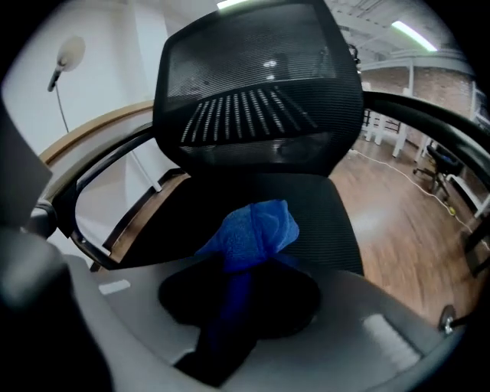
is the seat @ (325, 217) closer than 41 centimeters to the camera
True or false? True.
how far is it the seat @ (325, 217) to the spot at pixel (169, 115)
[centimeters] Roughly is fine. Looks like 43 centimeters.
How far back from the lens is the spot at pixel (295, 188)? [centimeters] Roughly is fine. I'd estimate 26 centimeters.
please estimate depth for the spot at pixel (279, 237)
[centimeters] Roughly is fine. I'd estimate 11 centimeters.
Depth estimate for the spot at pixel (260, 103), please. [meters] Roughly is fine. The spot at pixel (260, 103) sits about 0.20 meters away.
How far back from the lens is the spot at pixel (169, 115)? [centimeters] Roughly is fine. It's 24 centimeters away.
